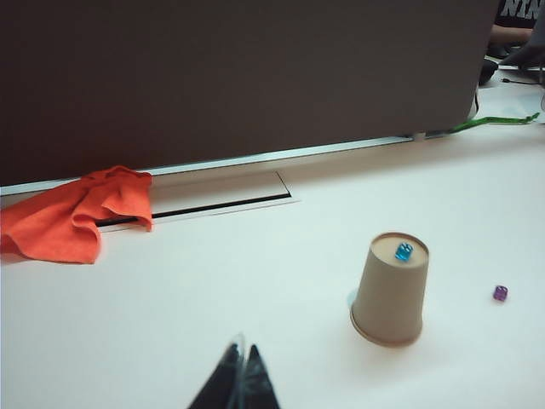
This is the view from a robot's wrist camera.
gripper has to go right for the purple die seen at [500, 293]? yep
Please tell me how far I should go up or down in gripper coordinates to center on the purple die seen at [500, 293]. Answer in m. down: 0.208 m
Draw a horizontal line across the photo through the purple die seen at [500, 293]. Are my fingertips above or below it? below
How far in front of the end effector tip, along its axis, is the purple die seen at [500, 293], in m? 0.260 m
